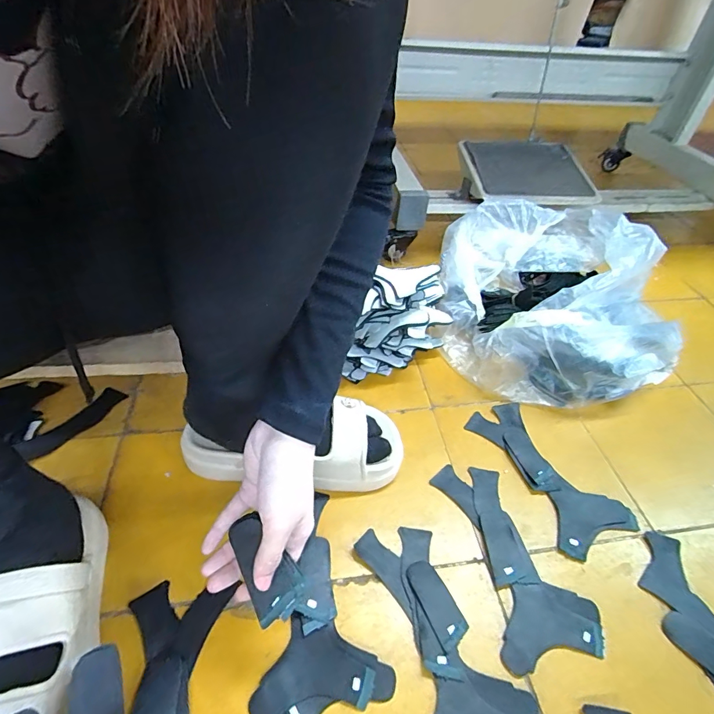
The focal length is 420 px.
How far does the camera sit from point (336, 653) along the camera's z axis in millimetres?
365

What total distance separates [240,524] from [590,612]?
0.34 metres

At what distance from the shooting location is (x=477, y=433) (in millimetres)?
541

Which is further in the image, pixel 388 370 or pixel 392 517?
pixel 388 370

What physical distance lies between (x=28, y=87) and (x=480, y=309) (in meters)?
0.56

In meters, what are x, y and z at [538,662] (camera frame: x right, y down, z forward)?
(0.158, 0.267, 0.366)

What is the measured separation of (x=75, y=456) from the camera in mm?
484

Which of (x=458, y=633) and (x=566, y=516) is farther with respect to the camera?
(x=566, y=516)

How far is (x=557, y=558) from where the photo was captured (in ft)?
1.41

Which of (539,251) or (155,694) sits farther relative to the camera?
(539,251)

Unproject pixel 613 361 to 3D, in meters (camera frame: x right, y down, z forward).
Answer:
(0.323, 0.006, 0.528)

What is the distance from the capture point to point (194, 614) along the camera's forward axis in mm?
382

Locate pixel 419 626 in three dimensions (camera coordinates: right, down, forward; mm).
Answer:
(58, 247, 383)

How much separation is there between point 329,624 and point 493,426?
303 millimetres

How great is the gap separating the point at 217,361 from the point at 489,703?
0.35 metres

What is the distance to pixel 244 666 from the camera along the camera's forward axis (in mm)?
357

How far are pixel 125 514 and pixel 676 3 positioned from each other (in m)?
2.06

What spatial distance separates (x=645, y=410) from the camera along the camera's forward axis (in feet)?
1.85

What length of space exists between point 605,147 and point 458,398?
99.9cm

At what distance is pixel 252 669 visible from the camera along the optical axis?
0.36m

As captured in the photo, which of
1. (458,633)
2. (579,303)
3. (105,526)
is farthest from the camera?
(579,303)

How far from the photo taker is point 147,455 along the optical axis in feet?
1.63

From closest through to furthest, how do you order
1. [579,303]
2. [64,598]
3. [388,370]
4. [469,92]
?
[64,598] → [579,303] → [388,370] → [469,92]
